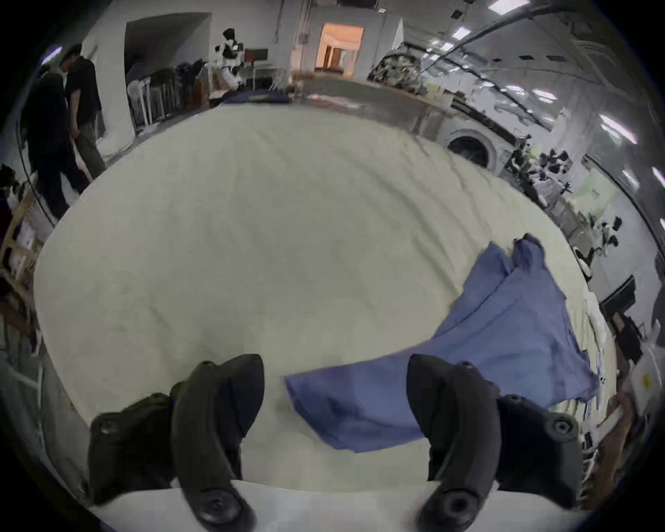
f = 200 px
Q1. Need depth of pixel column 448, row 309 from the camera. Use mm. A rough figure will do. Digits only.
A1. 214

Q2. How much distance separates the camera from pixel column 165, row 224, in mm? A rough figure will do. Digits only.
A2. 196

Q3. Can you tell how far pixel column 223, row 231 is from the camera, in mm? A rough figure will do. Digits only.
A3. 209

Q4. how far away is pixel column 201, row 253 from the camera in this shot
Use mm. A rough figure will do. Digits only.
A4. 188

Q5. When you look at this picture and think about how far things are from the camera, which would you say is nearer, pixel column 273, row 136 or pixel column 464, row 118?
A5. pixel column 273, row 136

